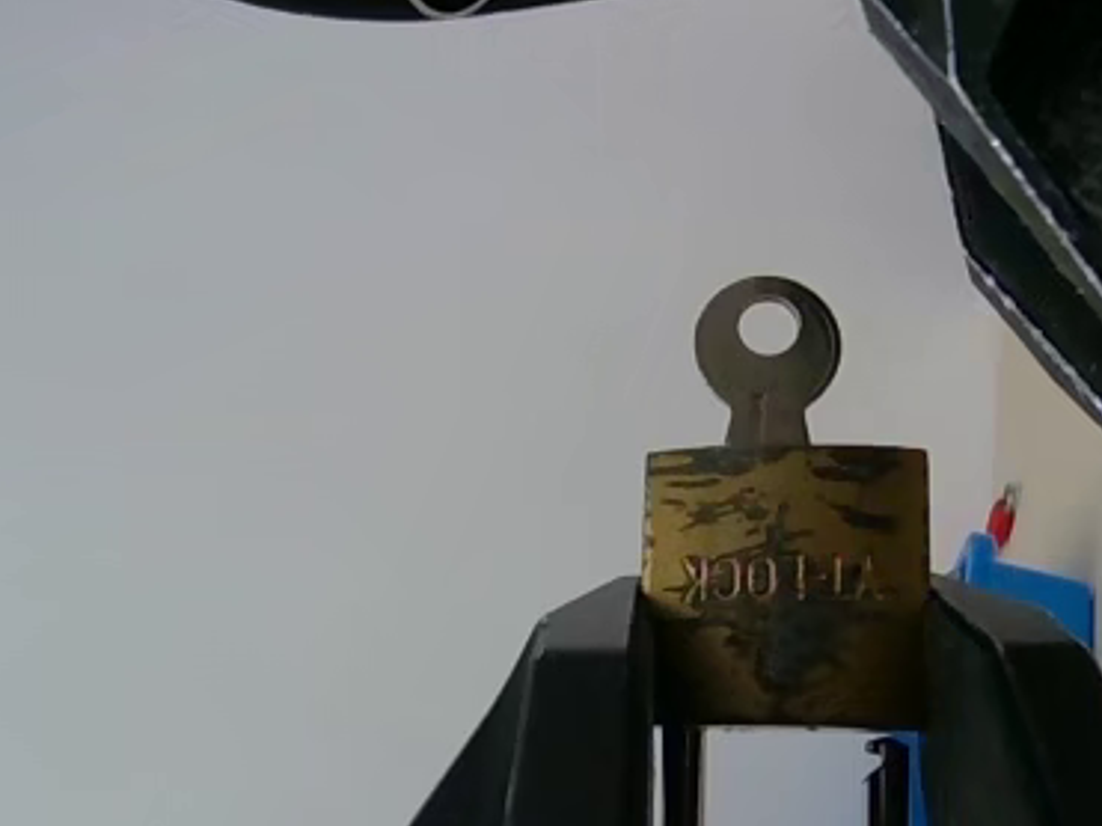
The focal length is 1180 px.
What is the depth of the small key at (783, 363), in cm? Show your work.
Real span ≈ 1.3 cm
Edge pixels: (699, 363), (839, 363)
Apparent span = 839 - 699 = 140 px
Depth = focal length · real span / apparent span = 1180 · 1.3 / 140 = 11.0 cm
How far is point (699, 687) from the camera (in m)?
0.091
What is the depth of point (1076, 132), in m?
0.075
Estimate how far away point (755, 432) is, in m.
0.107
